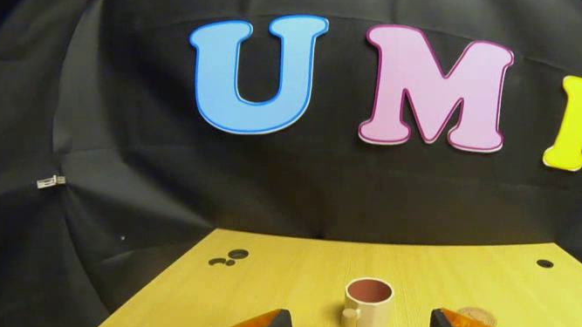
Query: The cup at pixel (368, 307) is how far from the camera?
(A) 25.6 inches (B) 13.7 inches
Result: B
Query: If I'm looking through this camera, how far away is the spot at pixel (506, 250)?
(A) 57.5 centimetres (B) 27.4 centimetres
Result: A
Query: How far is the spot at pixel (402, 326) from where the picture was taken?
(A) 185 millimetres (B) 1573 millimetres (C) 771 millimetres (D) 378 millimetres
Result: D
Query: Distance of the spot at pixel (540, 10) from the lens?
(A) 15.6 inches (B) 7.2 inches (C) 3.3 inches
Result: A
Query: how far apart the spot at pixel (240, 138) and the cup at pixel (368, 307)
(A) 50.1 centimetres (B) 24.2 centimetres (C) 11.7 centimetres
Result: A
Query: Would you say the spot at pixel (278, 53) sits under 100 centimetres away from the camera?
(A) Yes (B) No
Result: A
